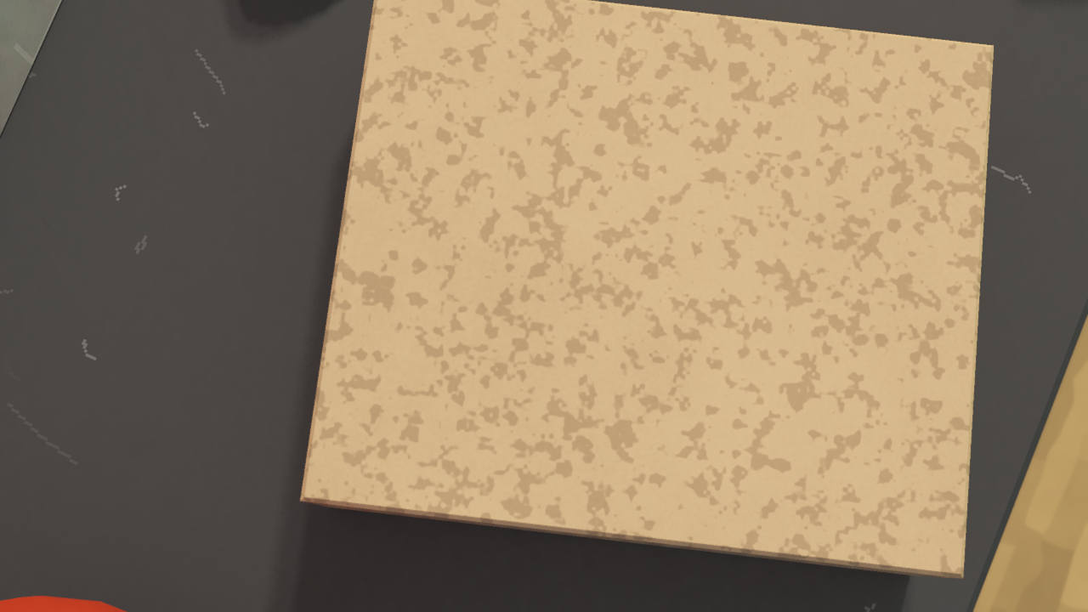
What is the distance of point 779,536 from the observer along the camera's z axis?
24.6 cm

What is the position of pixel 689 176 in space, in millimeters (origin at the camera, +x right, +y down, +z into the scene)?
(28, -25, 259)

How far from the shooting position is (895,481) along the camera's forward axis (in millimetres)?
248

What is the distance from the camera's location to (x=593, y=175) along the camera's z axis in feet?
0.848

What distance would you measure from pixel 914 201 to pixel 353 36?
0.129 m

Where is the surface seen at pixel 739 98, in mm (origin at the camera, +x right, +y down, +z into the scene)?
(38, -41, 261)

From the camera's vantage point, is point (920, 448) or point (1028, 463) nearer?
point (920, 448)

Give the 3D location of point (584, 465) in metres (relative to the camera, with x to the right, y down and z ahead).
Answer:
(0.008, 0.030, 0.248)

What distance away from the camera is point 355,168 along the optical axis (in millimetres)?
258

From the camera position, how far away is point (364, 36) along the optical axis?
30.1cm

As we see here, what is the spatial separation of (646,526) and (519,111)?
83 millimetres

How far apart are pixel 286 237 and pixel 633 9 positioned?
90mm

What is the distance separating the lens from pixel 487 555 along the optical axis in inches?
11.04

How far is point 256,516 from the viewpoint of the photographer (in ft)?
0.924

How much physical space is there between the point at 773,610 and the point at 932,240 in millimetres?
84

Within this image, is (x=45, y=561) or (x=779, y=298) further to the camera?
(x=45, y=561)

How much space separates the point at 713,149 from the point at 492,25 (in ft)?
0.164

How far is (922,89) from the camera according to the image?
26.2 centimetres

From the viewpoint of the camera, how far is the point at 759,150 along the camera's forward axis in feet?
0.852

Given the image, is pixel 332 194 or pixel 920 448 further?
pixel 332 194

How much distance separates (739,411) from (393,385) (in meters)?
0.065
